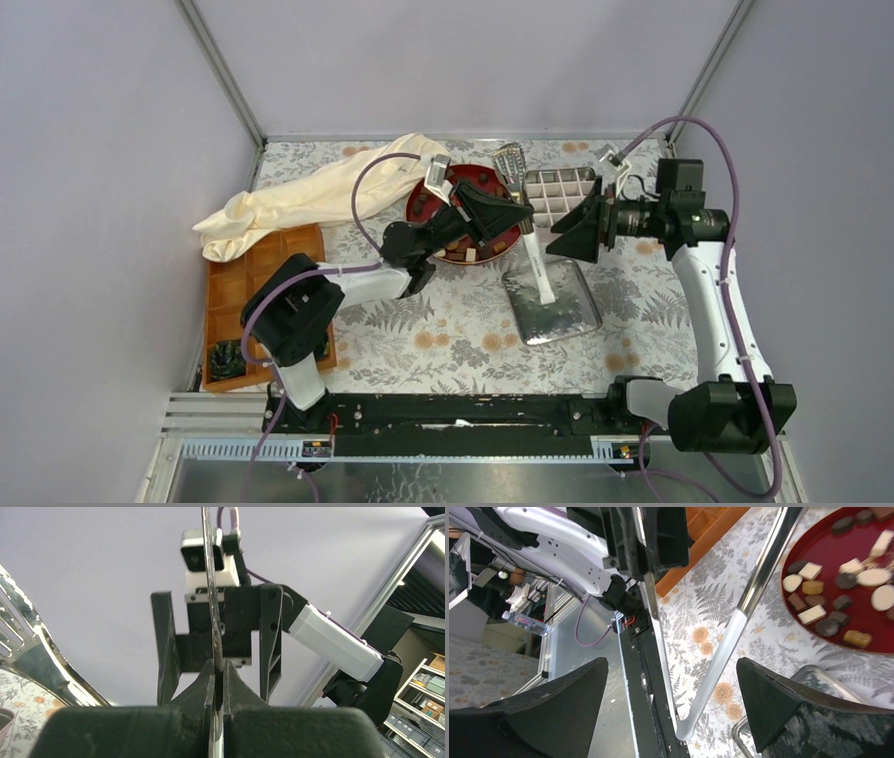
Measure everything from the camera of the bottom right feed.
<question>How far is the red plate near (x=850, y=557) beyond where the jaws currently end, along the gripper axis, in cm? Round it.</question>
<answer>28cm.</answer>
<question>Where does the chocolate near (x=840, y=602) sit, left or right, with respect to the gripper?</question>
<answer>Right.</answer>
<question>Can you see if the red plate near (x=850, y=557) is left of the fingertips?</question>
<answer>No.</answer>
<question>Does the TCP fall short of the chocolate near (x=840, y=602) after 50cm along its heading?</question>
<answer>No.</answer>
